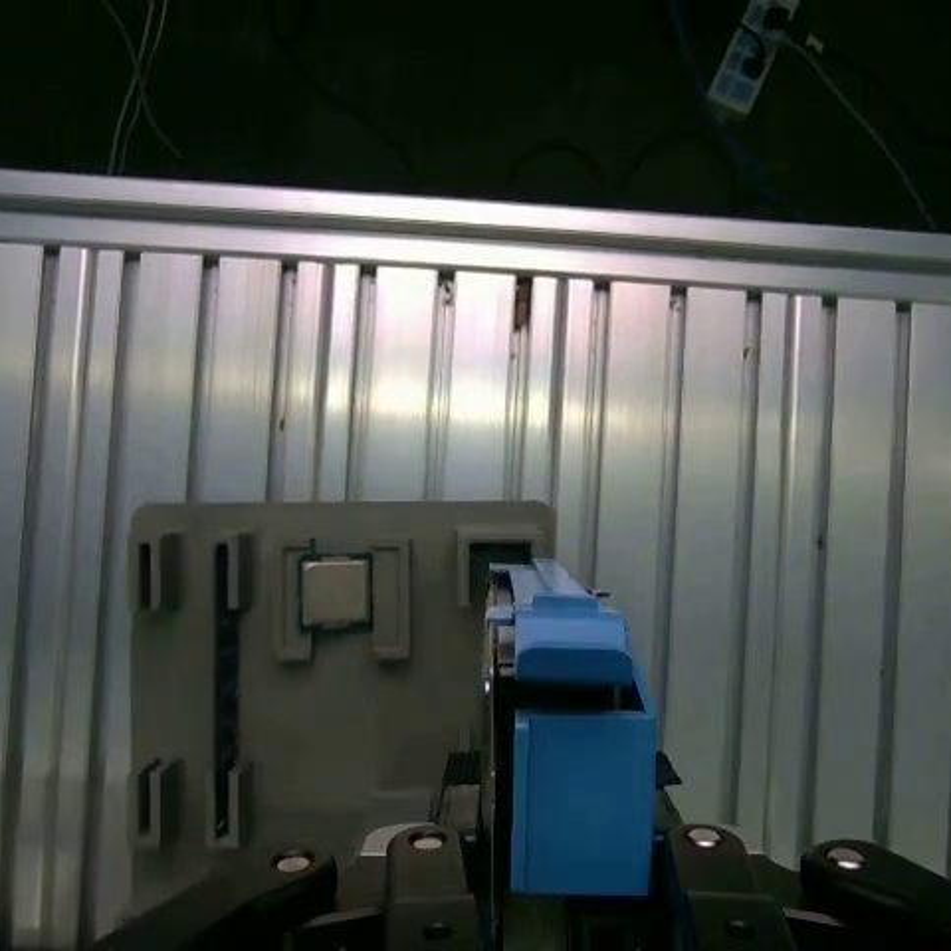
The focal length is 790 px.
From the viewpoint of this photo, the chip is 14.9 inches away.
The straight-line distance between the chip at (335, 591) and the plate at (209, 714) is 3.4 inches.
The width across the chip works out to 1.3 inches.
